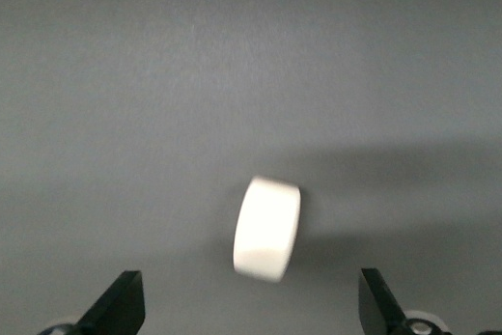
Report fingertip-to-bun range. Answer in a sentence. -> Distance is 5.9 centimeters.
